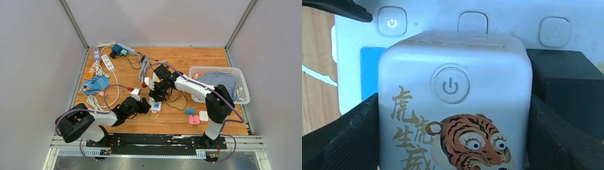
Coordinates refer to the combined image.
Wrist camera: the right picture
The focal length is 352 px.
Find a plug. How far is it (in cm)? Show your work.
Pixel: (453, 107)
Edge pixels: (379, 109), (528, 117)
Apparent size = sqrt((528 - 379)^2 + (117 - 109)^2) = 149 px
True size ≈ 5.4 cm
Distance = focal length * true size / apparent size = 352 * 5.4 / 149 = 12.8 cm
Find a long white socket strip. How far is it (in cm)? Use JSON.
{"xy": [583, 30], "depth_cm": 18.0}
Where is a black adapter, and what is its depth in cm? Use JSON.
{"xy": [567, 87], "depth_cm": 14.1}
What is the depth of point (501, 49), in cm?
12.7
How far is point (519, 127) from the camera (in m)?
0.124
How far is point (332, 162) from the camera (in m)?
0.090
